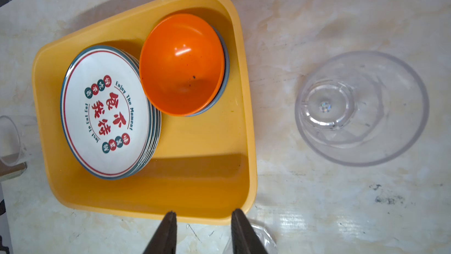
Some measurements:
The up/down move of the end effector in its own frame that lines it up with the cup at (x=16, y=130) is 8 centimeters down.
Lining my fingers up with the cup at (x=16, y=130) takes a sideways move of 32 centimeters to the left.
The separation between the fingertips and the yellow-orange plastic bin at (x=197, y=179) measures 20 centimeters.
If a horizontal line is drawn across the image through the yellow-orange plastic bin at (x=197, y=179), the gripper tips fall below it.
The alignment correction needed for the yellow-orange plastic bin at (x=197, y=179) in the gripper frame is 1 centimeter to the left and 13 centimeters down.
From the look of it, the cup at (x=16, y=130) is 32 centimeters from the camera.
